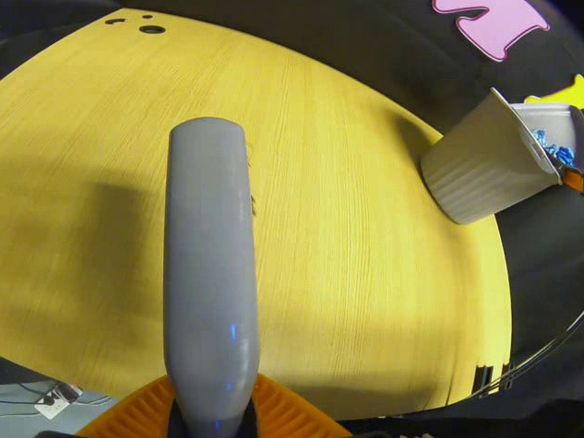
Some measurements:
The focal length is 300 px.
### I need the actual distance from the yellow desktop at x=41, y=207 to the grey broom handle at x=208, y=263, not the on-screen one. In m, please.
Going straight from the yellow desktop at x=41, y=207 to the grey broom handle at x=208, y=263 covers 0.222 metres.

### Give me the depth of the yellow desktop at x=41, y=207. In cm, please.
The range from the camera to the yellow desktop at x=41, y=207 is 20.0 centimetres.

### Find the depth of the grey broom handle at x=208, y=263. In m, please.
The grey broom handle at x=208, y=263 appears at a camera distance of 0.104 metres.

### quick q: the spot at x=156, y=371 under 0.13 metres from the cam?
no

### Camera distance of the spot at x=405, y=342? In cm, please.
Along the camera's viewing axis, the spot at x=405, y=342 is 34.2 centimetres out.

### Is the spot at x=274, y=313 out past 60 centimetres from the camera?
no

